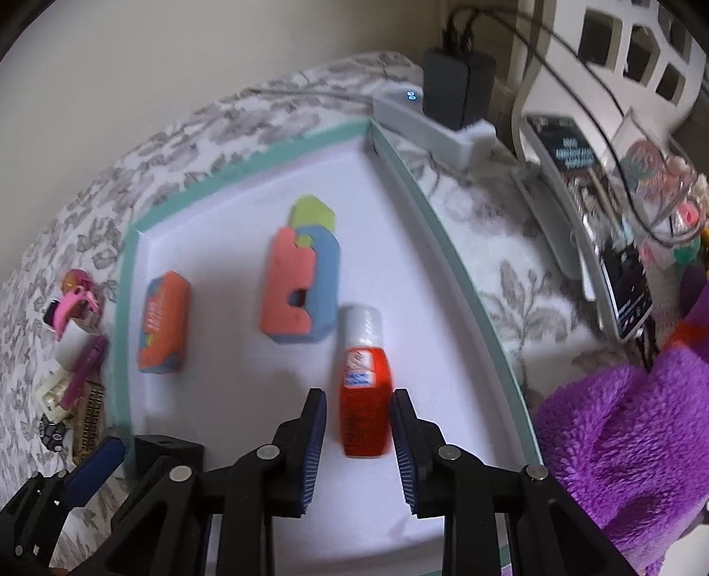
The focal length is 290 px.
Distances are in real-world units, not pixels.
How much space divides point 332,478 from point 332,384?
0.051 m

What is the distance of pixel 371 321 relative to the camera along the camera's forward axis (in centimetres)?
14.5

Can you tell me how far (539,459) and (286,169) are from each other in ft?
0.826

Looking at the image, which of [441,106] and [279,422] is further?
[441,106]

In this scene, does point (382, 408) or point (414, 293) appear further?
point (414, 293)

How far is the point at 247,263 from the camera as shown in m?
0.194

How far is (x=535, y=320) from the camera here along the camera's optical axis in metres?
0.156

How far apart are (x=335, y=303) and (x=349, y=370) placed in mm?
39

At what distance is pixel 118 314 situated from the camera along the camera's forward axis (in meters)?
0.167

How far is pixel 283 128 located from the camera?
27.1 centimetres

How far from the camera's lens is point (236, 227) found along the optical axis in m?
0.211

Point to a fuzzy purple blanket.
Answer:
(636, 437)

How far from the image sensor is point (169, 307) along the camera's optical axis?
16.7cm

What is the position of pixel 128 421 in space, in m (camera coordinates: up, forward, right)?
(-0.084, 0.138, -0.152)

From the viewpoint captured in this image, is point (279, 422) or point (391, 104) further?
point (391, 104)

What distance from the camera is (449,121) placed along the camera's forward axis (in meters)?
0.194

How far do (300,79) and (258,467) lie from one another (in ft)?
1.420

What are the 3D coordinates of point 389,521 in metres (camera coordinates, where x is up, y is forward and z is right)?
(-0.115, 0.112, 0.017)

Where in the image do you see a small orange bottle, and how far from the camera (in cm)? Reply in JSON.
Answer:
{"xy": [366, 403], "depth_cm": 12.3}
